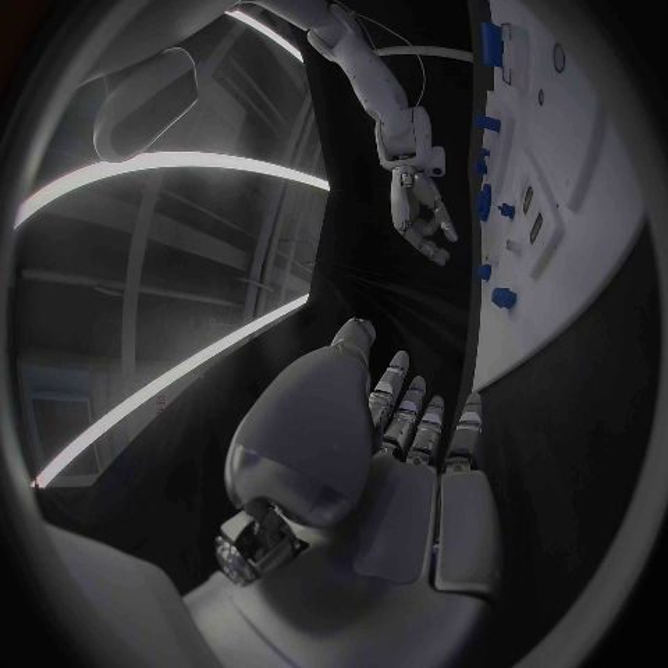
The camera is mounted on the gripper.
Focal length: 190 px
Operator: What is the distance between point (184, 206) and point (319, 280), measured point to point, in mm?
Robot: 1637 millimeters
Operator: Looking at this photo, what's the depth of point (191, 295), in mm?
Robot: 1752 millimeters
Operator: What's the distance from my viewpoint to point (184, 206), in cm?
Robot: 142.8 centimeters
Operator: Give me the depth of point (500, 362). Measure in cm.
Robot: 16.7 centimeters
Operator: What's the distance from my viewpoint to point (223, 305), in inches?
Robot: 85.5 inches
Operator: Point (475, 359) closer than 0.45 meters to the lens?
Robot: Yes
